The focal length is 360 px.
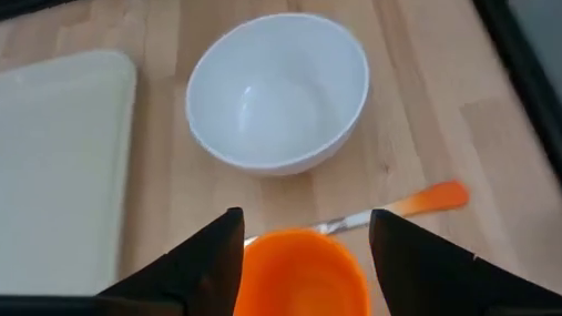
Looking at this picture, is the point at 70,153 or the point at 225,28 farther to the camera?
the point at 225,28

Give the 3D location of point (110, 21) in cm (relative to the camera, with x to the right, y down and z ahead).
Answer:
(-23.5, -18.8, 48.4)

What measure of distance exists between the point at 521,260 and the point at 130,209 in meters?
0.34

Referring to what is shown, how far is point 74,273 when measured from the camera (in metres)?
0.33

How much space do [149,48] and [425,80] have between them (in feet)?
1.06

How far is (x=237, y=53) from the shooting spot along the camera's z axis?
1.075ft

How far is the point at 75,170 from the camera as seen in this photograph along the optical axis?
1.250 feet

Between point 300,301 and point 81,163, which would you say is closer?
point 300,301

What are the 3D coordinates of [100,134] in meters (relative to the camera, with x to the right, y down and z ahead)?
(-0.205, -0.026, 0.397)

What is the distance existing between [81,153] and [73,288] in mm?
147

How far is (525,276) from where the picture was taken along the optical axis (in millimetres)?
262

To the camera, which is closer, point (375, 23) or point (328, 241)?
point (328, 241)

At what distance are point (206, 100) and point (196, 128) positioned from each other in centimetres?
3.6

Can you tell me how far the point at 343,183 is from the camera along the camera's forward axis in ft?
1.04

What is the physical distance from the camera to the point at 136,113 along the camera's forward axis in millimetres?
401

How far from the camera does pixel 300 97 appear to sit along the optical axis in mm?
345

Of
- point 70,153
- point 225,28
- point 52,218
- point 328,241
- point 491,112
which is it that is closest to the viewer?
point 328,241

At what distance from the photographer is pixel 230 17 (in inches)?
17.32

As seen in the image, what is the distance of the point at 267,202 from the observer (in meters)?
0.32

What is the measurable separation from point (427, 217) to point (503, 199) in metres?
0.06

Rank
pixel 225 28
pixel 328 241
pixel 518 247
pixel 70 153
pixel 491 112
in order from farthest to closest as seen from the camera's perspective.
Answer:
1. pixel 225 28
2. pixel 70 153
3. pixel 491 112
4. pixel 518 247
5. pixel 328 241

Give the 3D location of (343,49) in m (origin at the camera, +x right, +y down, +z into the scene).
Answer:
(0.051, -0.090, 0.301)

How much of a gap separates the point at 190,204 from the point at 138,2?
32.0 centimetres
